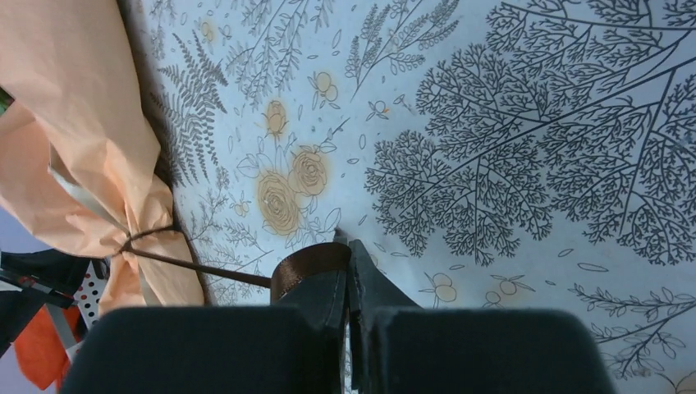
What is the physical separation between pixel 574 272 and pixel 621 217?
0.03 m

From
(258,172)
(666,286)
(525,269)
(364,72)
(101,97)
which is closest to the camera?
(666,286)

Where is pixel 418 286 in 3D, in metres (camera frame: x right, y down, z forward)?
(0.034, 0.043, 0.178)

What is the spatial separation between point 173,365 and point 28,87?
1.042 ft

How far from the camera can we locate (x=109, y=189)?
0.954ft

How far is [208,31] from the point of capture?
0.754 feet

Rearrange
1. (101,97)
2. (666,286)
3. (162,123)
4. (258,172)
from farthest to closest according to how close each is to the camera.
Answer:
(162,123) > (101,97) > (258,172) > (666,286)

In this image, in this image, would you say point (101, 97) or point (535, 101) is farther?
point (101, 97)

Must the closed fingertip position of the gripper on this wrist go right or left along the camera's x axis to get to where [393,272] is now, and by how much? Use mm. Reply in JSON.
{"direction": "right", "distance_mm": 23}

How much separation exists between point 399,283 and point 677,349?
0.11 metres

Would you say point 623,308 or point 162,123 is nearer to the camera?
point 623,308

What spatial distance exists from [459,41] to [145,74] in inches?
10.92

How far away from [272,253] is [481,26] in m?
0.19

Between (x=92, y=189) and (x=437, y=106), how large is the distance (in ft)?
0.92

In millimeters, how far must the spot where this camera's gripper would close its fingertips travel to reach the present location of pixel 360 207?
42

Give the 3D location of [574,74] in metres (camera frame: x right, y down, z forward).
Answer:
(0.073, -0.041, 0.114)

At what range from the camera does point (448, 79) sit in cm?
14.1

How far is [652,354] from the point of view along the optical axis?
4.80 inches

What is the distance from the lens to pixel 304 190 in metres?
0.21

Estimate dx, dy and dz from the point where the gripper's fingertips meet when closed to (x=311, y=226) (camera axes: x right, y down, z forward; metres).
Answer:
(-0.024, -0.003, 0.069)

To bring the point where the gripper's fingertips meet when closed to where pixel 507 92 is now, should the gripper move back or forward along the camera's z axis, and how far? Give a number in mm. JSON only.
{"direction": "back", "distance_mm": 21}

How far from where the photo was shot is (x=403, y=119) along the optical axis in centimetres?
15.8

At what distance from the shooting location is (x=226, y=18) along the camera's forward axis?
0.21 metres

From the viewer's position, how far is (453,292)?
0.17 metres

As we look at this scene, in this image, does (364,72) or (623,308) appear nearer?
(623,308)

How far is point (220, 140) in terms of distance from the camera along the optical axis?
25.6 cm

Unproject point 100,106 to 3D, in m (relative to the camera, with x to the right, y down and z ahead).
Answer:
(-0.188, -0.071, 0.263)
